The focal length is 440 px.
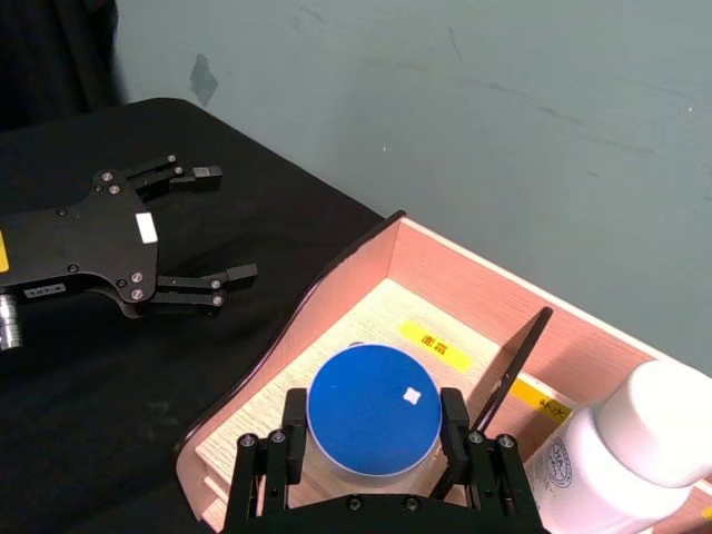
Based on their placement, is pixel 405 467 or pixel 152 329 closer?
pixel 405 467

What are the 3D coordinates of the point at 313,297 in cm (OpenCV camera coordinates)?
(-2.2, 1.7, 24.2)

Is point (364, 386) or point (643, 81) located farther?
point (643, 81)

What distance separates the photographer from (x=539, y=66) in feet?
1.12

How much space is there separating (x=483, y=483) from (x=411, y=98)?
0.38 metres

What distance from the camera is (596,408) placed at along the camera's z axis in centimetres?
16.3

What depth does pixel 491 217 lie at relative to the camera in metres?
0.43

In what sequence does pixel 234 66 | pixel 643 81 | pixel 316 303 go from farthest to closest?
pixel 234 66 → pixel 643 81 → pixel 316 303

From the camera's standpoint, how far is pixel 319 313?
0.848ft

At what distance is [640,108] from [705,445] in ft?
0.88

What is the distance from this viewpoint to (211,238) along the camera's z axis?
460mm

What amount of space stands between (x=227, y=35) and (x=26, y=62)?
1.243ft

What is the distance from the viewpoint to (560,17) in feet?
1.04

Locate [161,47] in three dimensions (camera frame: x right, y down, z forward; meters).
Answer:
(-0.297, -0.342, 0.675)

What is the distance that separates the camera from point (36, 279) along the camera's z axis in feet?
0.72

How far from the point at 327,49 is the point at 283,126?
13.5 cm

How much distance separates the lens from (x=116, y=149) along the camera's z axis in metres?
0.56
